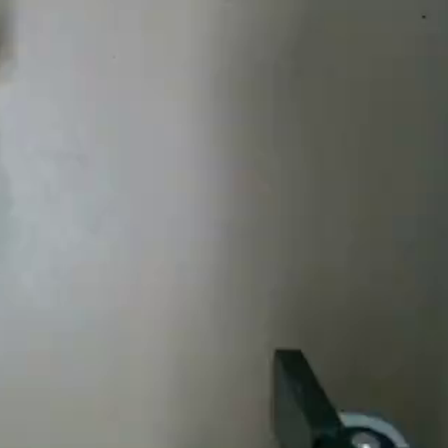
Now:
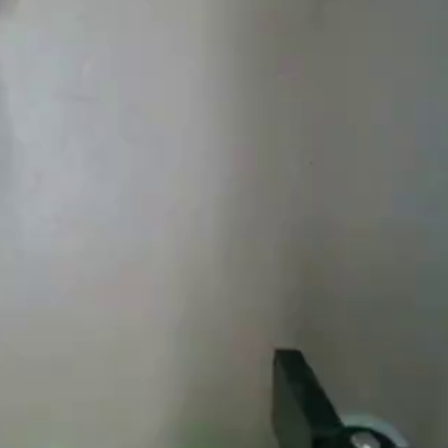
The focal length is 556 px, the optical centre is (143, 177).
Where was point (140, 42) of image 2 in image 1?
[131, 103]
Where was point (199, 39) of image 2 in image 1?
[187, 100]
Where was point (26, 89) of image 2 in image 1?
[23, 148]
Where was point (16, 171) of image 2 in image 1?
[12, 227]
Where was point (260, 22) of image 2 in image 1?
[244, 84]
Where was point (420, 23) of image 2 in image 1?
[394, 85]
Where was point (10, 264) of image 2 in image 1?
[5, 318]
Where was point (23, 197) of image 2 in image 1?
[19, 252]
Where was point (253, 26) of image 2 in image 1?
[237, 88]
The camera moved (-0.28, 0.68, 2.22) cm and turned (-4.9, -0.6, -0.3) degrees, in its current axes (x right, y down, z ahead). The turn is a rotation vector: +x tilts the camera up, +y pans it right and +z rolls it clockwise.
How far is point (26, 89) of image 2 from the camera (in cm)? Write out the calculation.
Match in image 1: (23, 148)
Lens distortion: small
Without the rotation = (23, 148) rotated by (4.9, 0.6, 0.3) degrees = (28, 99)
Shift in y = 99 - 89 = 10 px
Pixels from centre = 99 - 177 = -78 px
Depth = (focal length × move down - pixels from centre × move ahead) / shift = (556 × 0.68 - (-78) × 2.22) / 10 = (378.08 - (-173.16)) / 10 = 551.24 / 10 = 55.1 cm
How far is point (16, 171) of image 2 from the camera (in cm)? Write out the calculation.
Match in image 1: (12, 227)
Lens distortion: small
Without the rotation = (12, 227) rotated by (4.9, 0.6, 0.3) degrees = (19, 179)
Shift in y = 179 - 171 = 8 px, too small to triangulate
Depth by eye ≈ 56.7 cm
